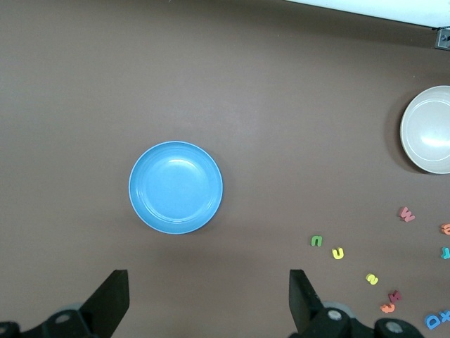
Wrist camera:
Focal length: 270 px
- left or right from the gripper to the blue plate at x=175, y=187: left
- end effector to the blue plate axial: 43.2 cm
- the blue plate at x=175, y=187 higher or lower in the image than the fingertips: higher
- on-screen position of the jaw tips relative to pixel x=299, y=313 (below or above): above
